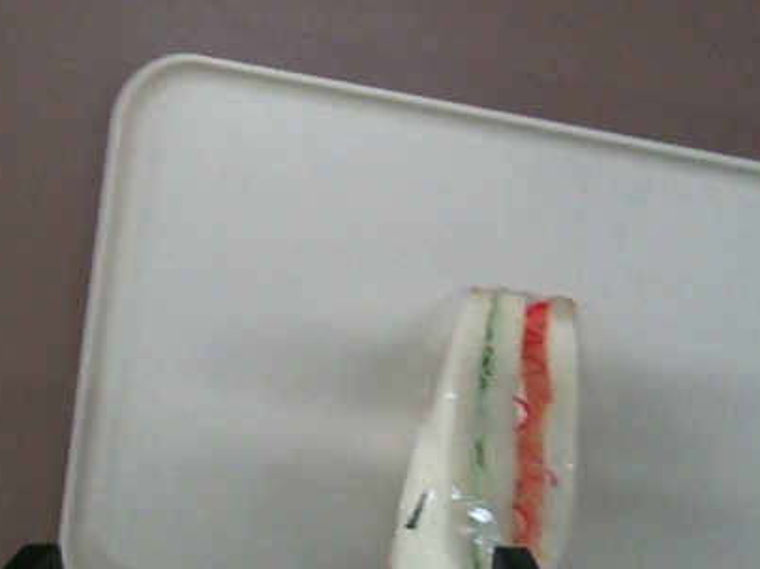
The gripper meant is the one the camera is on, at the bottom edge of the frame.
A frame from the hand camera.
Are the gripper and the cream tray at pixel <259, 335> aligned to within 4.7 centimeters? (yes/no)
Yes.
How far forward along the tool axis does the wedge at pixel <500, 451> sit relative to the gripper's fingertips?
12.1 centimeters ahead.
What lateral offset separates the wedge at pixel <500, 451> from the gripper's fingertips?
Best guess: 7.7 centimeters to the right.
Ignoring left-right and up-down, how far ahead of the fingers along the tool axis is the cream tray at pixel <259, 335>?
Approximately 17.8 centimeters.
